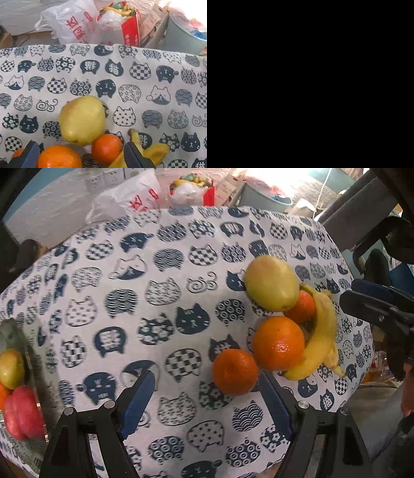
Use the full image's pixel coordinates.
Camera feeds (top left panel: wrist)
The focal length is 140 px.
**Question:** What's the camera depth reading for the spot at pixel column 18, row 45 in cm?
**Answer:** 88.0

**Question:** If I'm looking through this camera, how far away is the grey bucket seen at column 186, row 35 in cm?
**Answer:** 50.8

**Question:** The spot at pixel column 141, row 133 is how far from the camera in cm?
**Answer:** 22.8

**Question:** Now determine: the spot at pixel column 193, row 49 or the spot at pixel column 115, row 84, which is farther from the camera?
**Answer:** spot at pixel column 193, row 49

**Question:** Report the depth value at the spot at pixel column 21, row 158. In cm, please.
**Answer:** 7.2

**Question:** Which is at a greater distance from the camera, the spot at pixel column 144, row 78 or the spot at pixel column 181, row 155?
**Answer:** spot at pixel column 144, row 78

